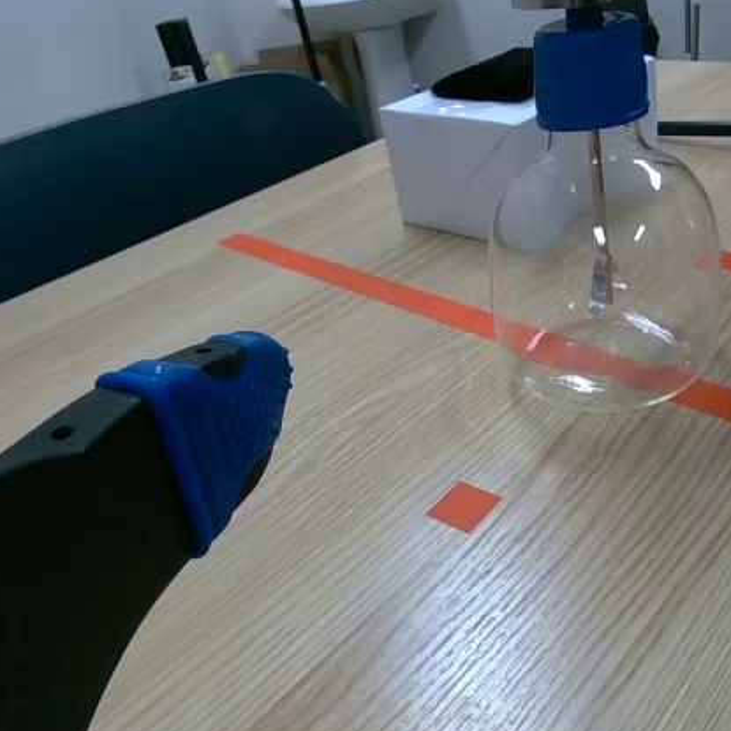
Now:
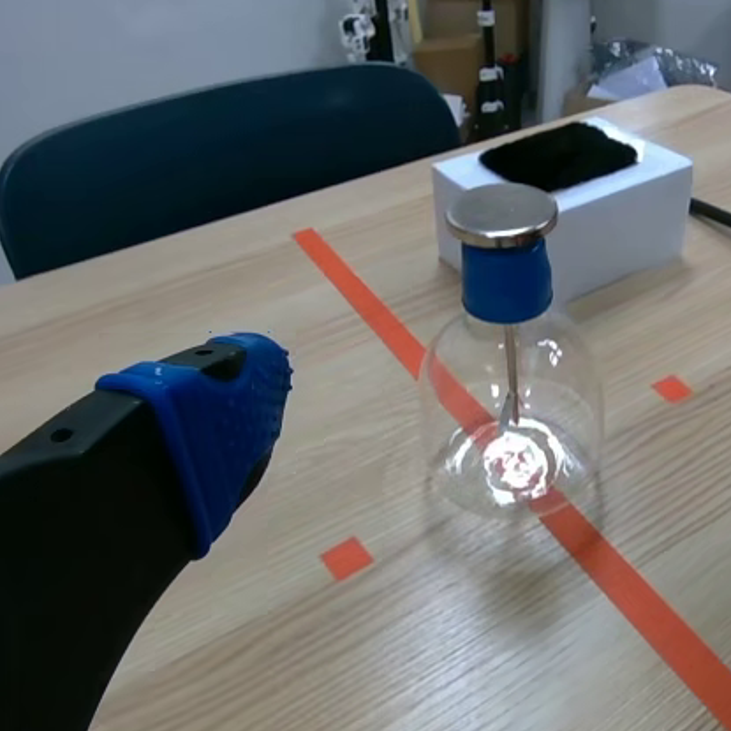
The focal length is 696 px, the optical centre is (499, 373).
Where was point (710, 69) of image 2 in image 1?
hidden
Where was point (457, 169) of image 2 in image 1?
[413, 104]
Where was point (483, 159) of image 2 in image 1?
[437, 91]
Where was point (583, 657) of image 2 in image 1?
out of view
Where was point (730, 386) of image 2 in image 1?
out of view
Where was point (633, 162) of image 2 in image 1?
hidden
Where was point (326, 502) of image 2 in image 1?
[402, 460]
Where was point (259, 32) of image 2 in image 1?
hidden
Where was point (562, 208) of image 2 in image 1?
hidden
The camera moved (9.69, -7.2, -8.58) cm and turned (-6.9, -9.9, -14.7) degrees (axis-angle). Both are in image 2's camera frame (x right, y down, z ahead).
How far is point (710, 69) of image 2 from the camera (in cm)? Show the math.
Same point in image 1: hidden, so can't triangulate
Depth: about 218.6 cm
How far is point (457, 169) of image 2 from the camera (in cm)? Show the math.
Same point in image 1: (413, 104)
Lens distortion: small
Without the rotation = (413, 104) rotated by (6.9, 9.9, 14.7) degrees = (618, 4)
Disparity in y = 4 - 169 = -165 px
Pixels from centre = 4 - 373 = -369 px
Depth = (focal length * move down - pixels from centre * move ahead) / disparity = (696 * (-7.2) - (-369) * (-8.58)) / (-165) = (-5011.2 - 3166.02) / (-165) = -8177.22 / (-165) = 49.6 cm
